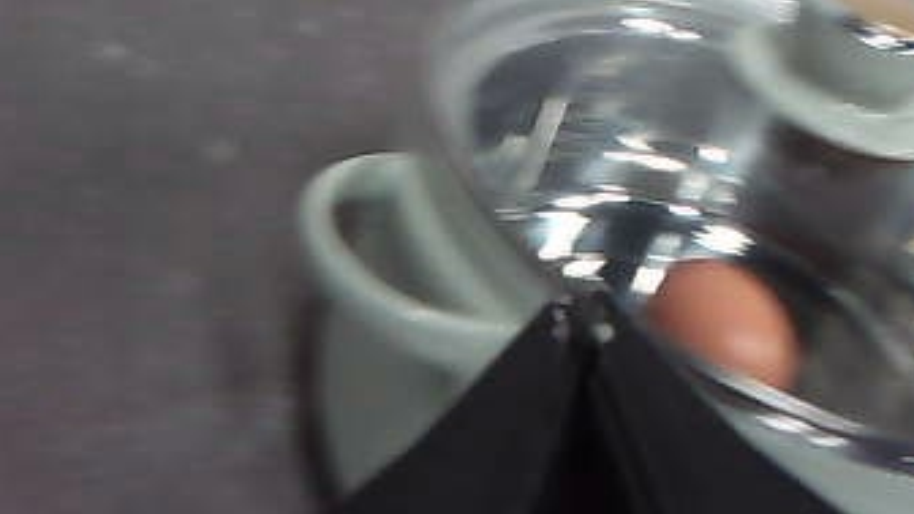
Is the brown egg at (708,305) less than 0.2 m away from the gripper tips or not?
No.
Tell me the sideways distance I'd have to cover to line up with the lid at (648,121).
0.026 m to the right.
How far is the lid at (648,121) beyond where the jaws currently end, along the gripper axis?
0.314 m.
